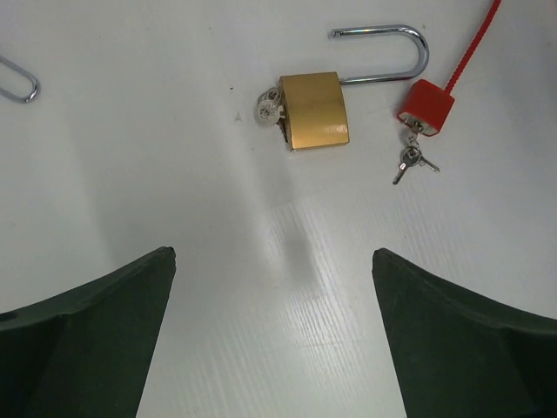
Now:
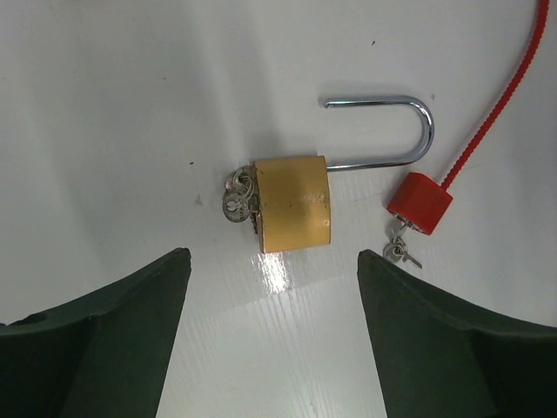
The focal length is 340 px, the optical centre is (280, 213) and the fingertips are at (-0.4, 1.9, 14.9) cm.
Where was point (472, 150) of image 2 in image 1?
[466, 62]
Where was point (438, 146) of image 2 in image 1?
[435, 64]
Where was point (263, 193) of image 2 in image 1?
[289, 98]
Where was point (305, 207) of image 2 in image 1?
[324, 110]
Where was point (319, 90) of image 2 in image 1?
[328, 27]
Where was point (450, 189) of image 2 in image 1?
[452, 92]
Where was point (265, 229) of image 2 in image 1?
[292, 130]
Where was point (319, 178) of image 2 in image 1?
[334, 86]
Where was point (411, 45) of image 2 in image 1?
out of view
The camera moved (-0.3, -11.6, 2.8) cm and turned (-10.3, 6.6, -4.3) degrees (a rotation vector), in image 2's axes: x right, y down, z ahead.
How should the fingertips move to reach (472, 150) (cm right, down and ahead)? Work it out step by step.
Same point in image 1: (466, 62)
Lens distortion: small
Corrected for the turn = (466, 62) rotated by (10.3, -6.6, 4.3) degrees = (446, 8)
Shift in y = 8 - 150 = -142 px
Pixels from centre = 8 - 213 = -205 px
Depth = (focal length · move down - pixels from centre · move ahead) / shift = (340 · (-11.6) - (-205) · 2.8) / (-142) = (-3944 - (-574)) / (-142) = -3370 / (-142) = 23.7 cm
Right of the camera ≈ 13.5 cm
Down from the camera ≈ -4.5 cm
Offset = (right, down, depth) - fingertips = (13.5, -4.5, 23.7) - (-0.4, 1.9, 14.9) = (13.9, -6.4, 8.8) cm
Would the fingertips close on that exact spot? no
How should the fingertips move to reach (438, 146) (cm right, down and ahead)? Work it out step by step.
Same point in image 1: (435, 64)
Lens distortion: small
Corrected for the turn = (435, 64) rotated by (10.3, -6.6, 4.3) degrees = (416, 6)
Shift in y = 6 - 146 = -140 px
Pixels from centre = 6 - 213 = -207 px
Depth = (focal length · move down - pixels from centre · move ahead) / shift = (340 · (-11.6) - (-207) · 2.8) / (-140) = (-3944 - (-579.6)) / (-140) = -3364.4 / (-140) = 24.0 cm
Right of the camera = (x - centre x) · depth / focal length = (438 - 280) · 24.0 / 340 = 11.2 cm
Down from the camera = (y - centre y) · depth / focal length = (146 - 213) · 24.0 / 340 = -4.7 cm
Offset = (right, down, depth) - fingertips = (11.2, -4.7, 24.0) - (-0.4, 1.9, 14.9) = (11.6, -6.6, 9.1) cm
Would the fingertips close on that exact spot? no
